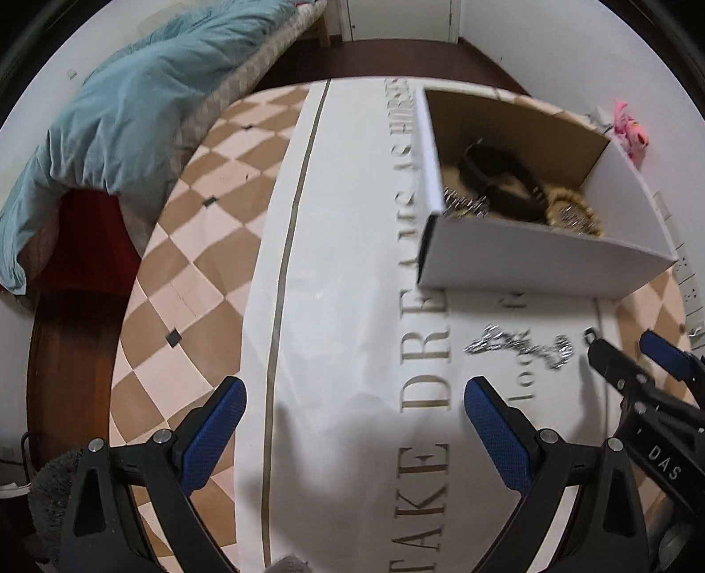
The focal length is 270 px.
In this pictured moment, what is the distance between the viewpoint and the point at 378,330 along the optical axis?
0.152m

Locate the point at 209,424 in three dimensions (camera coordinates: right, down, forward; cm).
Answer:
(-4.8, 4.6, 7.4)

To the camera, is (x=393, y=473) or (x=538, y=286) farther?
(x=538, y=286)

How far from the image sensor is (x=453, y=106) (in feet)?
0.494

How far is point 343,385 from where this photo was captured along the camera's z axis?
14.1 cm

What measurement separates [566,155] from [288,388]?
0.274m

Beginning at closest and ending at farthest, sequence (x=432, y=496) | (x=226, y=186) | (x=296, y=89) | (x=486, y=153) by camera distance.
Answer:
(x=432, y=496) < (x=486, y=153) < (x=226, y=186) < (x=296, y=89)

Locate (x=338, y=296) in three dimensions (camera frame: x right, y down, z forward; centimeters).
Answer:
(-0.9, 0.6, 16.2)

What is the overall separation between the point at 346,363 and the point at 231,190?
0.177 meters

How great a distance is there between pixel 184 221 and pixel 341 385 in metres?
0.194

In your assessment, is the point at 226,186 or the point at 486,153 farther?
the point at 226,186

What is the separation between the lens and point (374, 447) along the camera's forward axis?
0.125 meters

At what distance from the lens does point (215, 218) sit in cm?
20.1

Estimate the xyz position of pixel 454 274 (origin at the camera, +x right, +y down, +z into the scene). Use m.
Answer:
(0.054, -0.007, 0.138)

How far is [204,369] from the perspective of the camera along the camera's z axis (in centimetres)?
15.0

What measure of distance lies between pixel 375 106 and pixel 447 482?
1.086ft

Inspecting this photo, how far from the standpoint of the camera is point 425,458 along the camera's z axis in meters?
0.120

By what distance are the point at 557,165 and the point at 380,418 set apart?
0.241 m

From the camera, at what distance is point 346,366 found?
0.145 meters

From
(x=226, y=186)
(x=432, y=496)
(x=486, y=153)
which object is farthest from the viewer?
(x=226, y=186)

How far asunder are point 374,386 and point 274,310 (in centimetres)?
7.6

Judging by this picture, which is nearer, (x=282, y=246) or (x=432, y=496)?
(x=432, y=496)

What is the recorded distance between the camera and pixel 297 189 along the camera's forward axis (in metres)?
0.203
